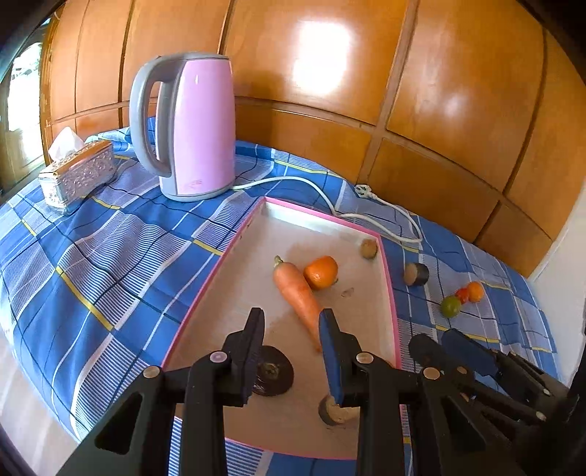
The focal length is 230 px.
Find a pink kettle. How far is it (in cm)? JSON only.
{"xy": [192, 162], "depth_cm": 29.6}
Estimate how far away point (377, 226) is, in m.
0.345
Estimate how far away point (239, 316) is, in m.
0.207
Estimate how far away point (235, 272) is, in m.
0.243
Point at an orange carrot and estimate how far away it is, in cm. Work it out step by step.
Location: (289, 281)
Opposite edges: (292, 307), (312, 294)
Size in pixels = √((312 − 292)² + (307 − 294)²) = 24 px
Actual size ≈ 2.3 cm
Distance = focal length × actual size / size in pixels = 230 × 2.3 / 24 = 22.0 cm
